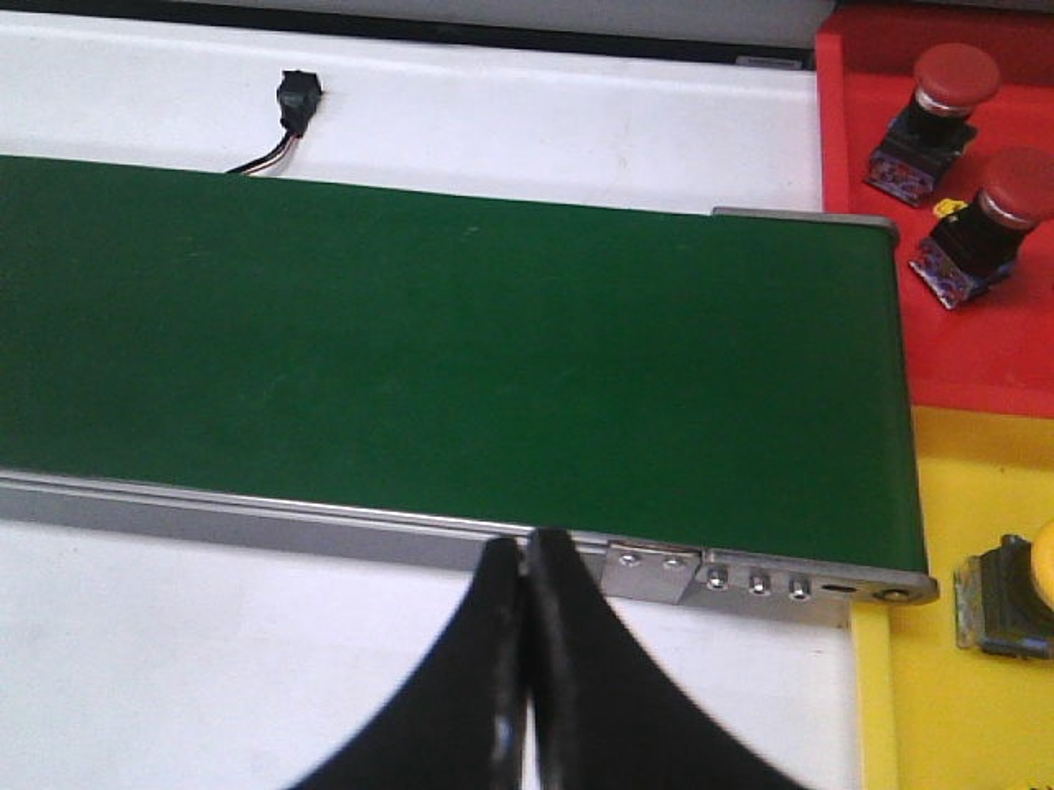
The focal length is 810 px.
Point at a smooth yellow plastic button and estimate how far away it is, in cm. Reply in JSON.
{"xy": [1044, 542], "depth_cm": 27.8}
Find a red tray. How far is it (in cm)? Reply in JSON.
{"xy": [982, 357], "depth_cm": 39.4}
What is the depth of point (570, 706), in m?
0.072
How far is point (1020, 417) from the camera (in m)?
0.347
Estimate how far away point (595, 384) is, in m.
0.317
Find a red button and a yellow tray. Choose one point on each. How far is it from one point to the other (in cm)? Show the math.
Red button: at (957, 74), depth ~ 37.8 cm
Yellow tray: at (952, 716), depth ~ 32.0 cm
Gap across the image ~ 27.5 cm
Depth gap = 37.8 - 32.0 = 5.8 cm
Total distance = sqrt(gap across the image**2 + depth gap**2) = sqrt(27.5**2 + 5.8**2) = 28.1 cm
